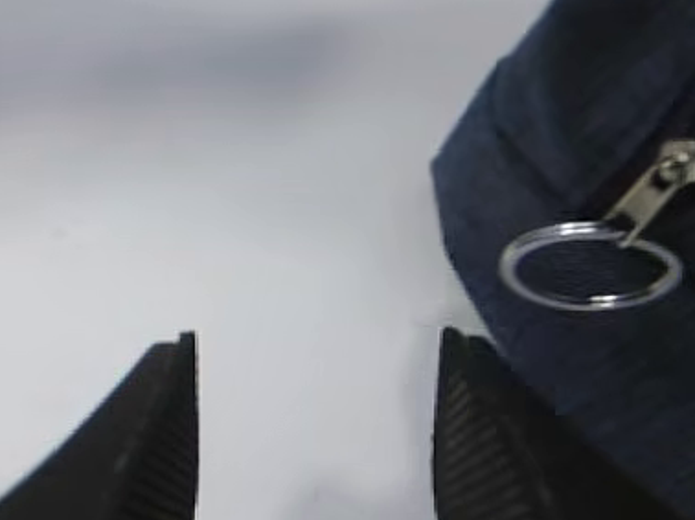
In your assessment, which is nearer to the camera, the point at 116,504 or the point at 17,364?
the point at 116,504

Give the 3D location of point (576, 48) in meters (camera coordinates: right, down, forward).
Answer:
(0.037, -0.034, 0.146)

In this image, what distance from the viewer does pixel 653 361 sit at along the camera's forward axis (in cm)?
18.0

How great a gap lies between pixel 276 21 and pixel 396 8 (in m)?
0.042

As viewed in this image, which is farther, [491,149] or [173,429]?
[491,149]

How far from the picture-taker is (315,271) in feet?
0.856

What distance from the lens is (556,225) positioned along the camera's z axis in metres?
0.156

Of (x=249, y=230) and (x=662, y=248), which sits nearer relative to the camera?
(x=662, y=248)

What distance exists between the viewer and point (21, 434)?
0.231 meters

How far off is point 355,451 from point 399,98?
0.116m

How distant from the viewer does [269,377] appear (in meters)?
0.245

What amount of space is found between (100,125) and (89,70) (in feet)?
0.071

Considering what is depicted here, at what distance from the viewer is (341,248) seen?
26.5 centimetres

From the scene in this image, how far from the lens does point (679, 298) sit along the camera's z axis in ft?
0.539

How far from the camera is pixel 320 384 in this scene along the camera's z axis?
24.6 cm

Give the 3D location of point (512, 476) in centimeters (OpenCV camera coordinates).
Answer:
(1.5, 2.0, 8.7)

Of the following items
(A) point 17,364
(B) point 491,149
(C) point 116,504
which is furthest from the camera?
(A) point 17,364

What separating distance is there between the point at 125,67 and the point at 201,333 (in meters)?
0.095

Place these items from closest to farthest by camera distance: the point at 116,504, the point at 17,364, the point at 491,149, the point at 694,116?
the point at 116,504, the point at 694,116, the point at 491,149, the point at 17,364

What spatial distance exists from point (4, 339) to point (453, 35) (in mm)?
173

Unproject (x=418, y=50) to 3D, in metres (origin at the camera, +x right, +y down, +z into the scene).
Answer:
(0.024, -0.071, 0.301)

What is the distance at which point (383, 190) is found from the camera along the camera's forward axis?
0.906 feet

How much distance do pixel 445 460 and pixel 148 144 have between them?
7.20 inches
